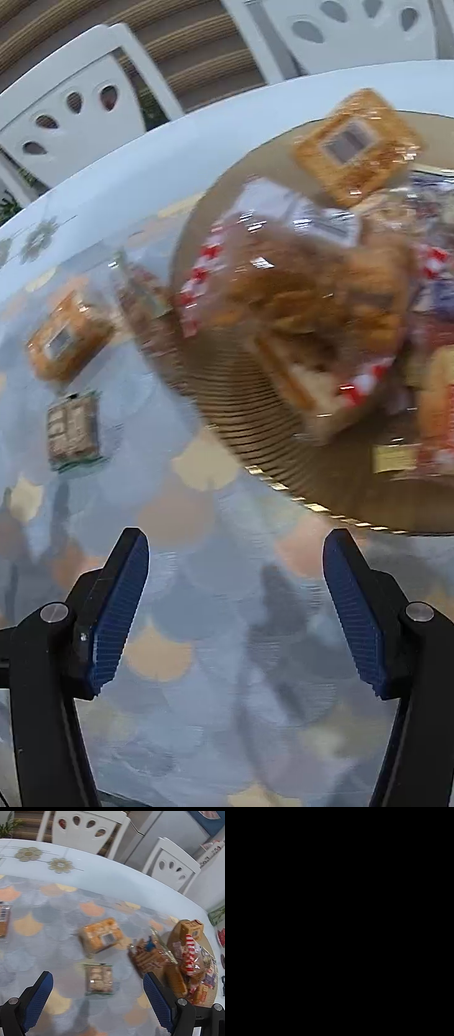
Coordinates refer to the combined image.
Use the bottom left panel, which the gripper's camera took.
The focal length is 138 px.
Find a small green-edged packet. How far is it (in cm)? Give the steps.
Position in the image: (99, 980)
Edge pixels: (97, 963), (99, 994)
Span in pixels = sqrt((99 - 97)**2 + (994 - 963)**2) = 31 px
Real span ~ 5.6 cm
Distance = focal length * real span / span in pixels = 138 * 5.6 / 31 = 24.9 cm
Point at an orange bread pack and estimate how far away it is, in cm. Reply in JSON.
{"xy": [102, 935], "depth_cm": 25.3}
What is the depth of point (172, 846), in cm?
48.8
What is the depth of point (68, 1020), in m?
0.199
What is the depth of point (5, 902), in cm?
23.6
